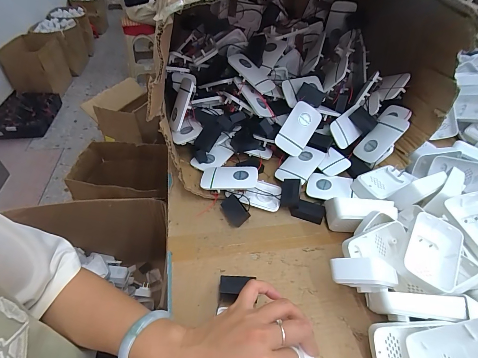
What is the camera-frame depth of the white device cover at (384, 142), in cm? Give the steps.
Opposite edges: (399, 117), (362, 160)
Actual span parallel to the image plane ≈ 10.8 cm
Span in the image = sqrt((399 - 362)^2 + (160 - 117)^2) = 57 px
Focal length ≈ 270 px
Distance = focal length * actual span / span in the image = 270 * 10.8 / 57 = 51.2 cm
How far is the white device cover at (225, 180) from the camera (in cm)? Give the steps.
Opposite edges: (201, 178), (257, 178)
Actual span parallel to the image plane ≈ 9.8 cm
Span in the image = 257 - 201 = 56 px
Distance = focal length * actual span / span in the image = 270 * 9.8 / 56 = 47.2 cm
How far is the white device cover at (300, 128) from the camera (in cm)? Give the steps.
Opposite edges: (311, 106), (283, 151)
Actual span parallel to the image plane ≈ 10.1 cm
Span in the image = sqrt((311 - 283)^2 + (151 - 106)^2) = 53 px
Distance = focal length * actual span / span in the image = 270 * 10.1 / 53 = 51.5 cm
